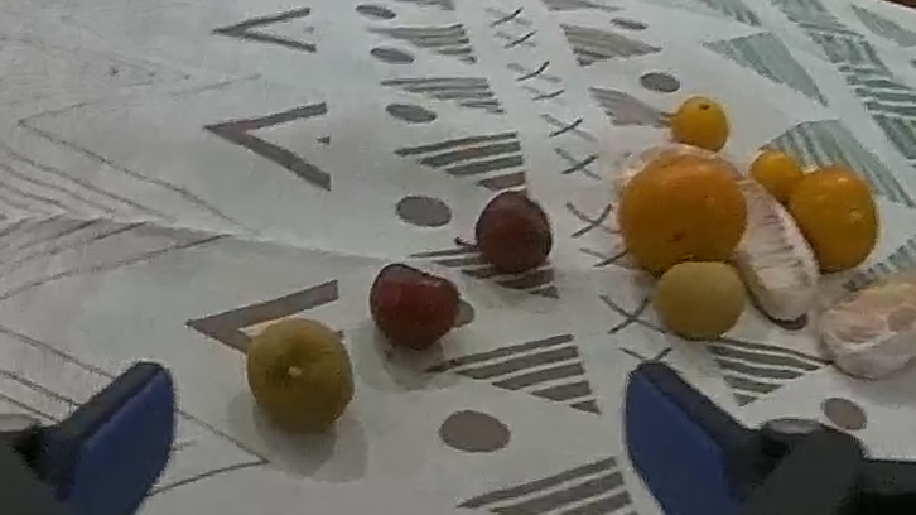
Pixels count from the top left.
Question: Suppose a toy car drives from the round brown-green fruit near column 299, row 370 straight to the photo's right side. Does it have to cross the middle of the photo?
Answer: yes

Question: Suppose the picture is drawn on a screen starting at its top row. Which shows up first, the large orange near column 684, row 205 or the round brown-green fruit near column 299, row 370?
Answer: the large orange

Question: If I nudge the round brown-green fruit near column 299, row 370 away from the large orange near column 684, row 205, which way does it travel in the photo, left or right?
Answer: left

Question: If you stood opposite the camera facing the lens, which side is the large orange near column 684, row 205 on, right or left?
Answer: left

